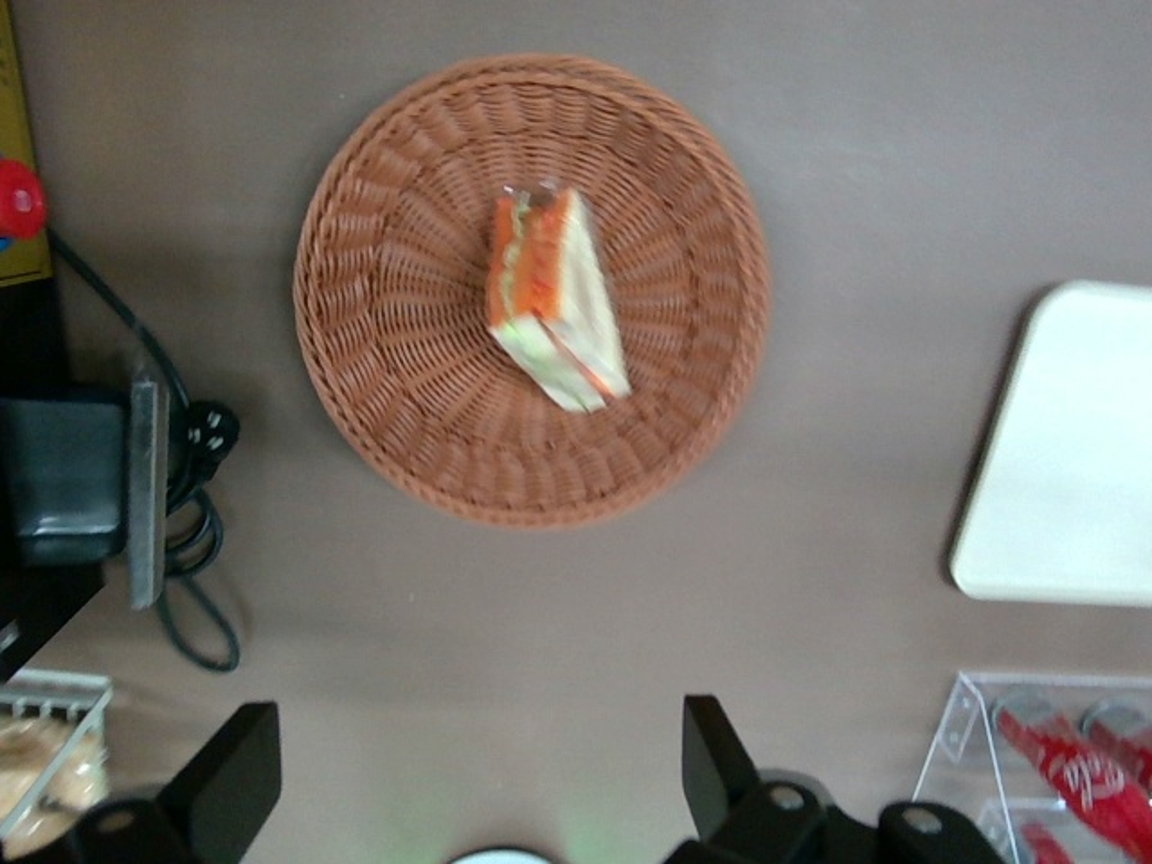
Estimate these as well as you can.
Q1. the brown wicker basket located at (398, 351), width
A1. 29.0 cm, roughly.

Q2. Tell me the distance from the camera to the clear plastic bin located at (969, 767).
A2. The depth is 67.2 cm.

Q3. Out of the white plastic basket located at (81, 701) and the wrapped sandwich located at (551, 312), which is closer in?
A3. It's the wrapped sandwich.

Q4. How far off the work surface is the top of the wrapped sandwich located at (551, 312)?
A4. Its top is 13.3 cm up.

